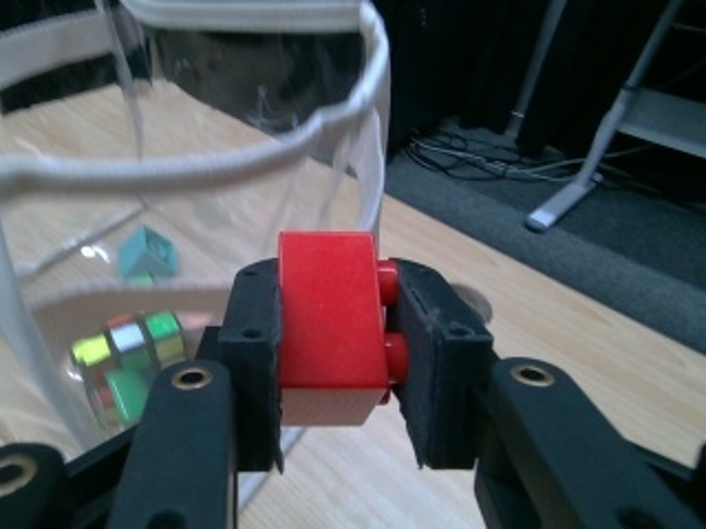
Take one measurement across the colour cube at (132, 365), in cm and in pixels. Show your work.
Real size ~ 5.3 cm
Endpoints: (87, 388), (182, 341)
Size in the image = sqrt((182 - 87)**2 + (388 - 341)**2) = 106 px
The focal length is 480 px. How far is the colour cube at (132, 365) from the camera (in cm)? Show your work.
Distance = focal length * real size / size in the image = 480 * 5.3 / 106 = 24.0 cm
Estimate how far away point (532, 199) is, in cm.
166.5
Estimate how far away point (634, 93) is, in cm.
148.3
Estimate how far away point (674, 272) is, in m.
1.407
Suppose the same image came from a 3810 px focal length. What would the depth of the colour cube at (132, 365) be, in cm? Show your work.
Distance = focal length * real size / size in the image = 3810 * 5.3 / 106 = 190.5 cm
